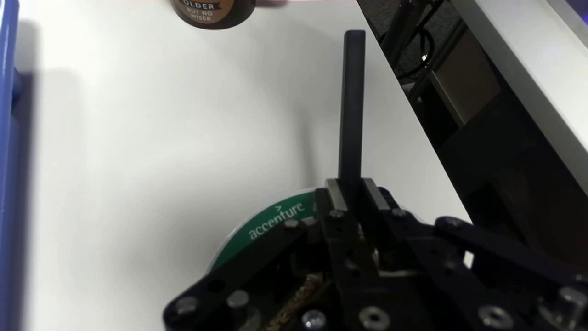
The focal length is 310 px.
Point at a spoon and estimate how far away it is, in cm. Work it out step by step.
Position in the image: (353, 100)
Edges: (349, 183), (355, 29)
Span in pixels = sqrt((355 - 349)**2 + (183 - 29)**2) = 154 px
True span ~ 8.2 cm
Depth = focal length * true span / span in pixels = 310 * 8.2 / 154 = 16.5 cm
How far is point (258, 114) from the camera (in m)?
0.279
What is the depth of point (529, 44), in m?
0.309
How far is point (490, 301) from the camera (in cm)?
7.4
